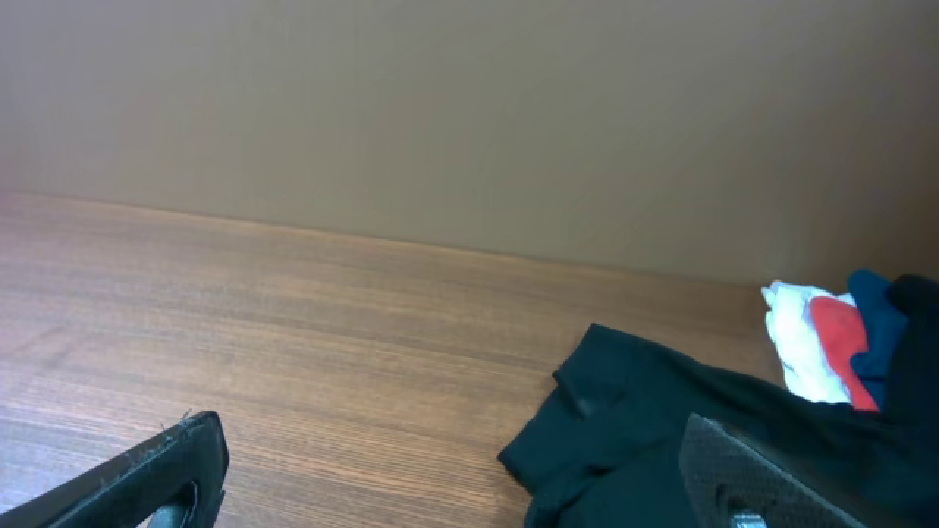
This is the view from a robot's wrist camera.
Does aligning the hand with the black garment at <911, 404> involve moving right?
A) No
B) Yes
B) Yes
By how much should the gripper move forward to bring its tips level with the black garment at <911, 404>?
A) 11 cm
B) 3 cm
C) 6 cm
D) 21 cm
D) 21 cm
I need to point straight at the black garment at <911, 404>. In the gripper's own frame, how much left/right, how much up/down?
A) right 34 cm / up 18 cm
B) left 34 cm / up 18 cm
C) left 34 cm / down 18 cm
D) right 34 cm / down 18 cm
D) right 34 cm / down 18 cm
